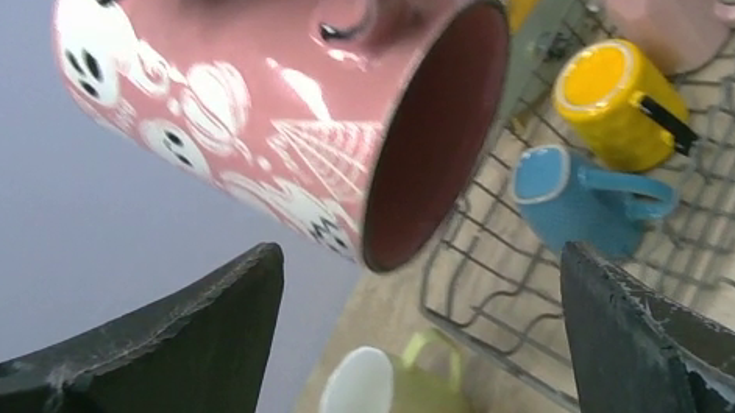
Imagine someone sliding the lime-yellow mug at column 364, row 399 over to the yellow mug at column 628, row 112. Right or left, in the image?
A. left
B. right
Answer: B
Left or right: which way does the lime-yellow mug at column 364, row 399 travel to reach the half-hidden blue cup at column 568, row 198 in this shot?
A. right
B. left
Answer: A
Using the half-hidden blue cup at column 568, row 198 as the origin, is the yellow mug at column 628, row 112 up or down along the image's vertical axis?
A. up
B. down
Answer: A
